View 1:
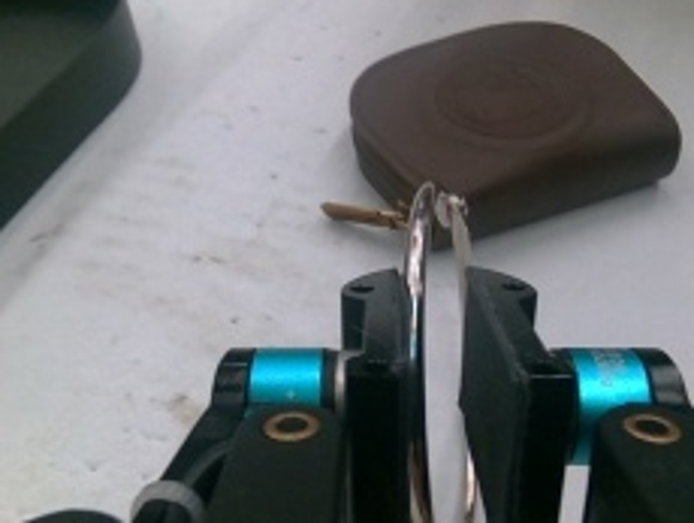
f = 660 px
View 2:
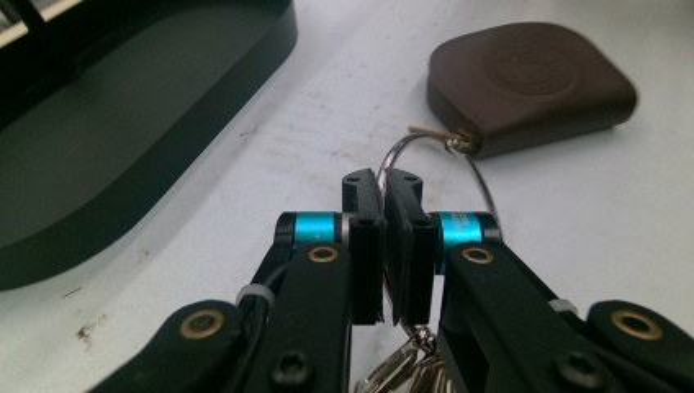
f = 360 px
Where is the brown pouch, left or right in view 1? right
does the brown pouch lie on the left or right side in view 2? right
